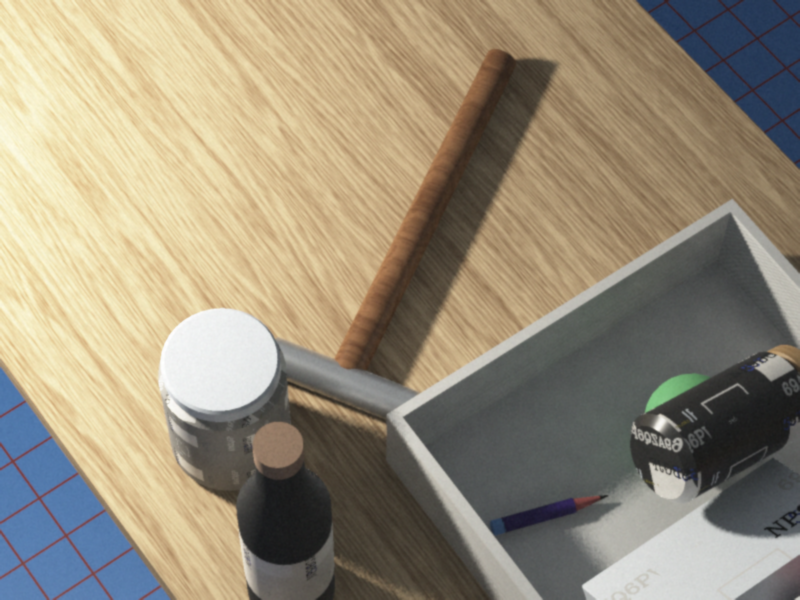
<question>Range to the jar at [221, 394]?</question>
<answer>4.7 ft</answer>
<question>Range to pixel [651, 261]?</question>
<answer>5.0 ft</answer>
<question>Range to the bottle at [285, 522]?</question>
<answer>4.4 ft</answer>
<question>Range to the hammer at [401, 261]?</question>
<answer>5.2 ft</answer>
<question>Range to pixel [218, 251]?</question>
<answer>5.3 ft</answer>
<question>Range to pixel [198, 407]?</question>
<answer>4.7 ft</answer>
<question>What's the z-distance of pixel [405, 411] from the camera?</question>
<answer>4.9 ft</answer>
